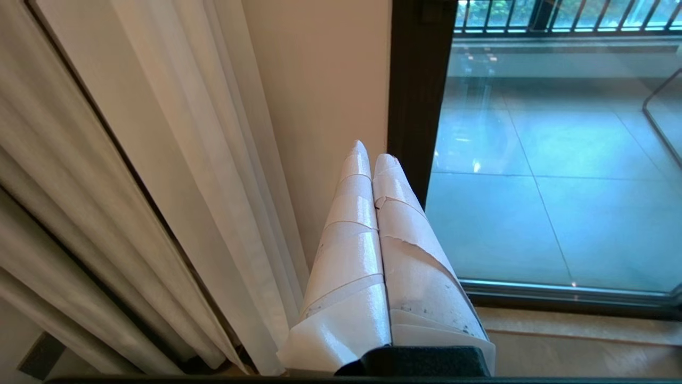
**Find out if the spot at pixel (422,185) is farther than 40 cm from the camera**
Yes.

